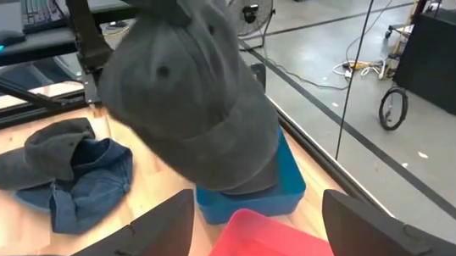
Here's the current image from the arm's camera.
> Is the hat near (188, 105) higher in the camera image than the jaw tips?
yes
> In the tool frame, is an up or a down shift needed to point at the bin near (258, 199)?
down
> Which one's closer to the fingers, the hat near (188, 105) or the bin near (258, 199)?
hat
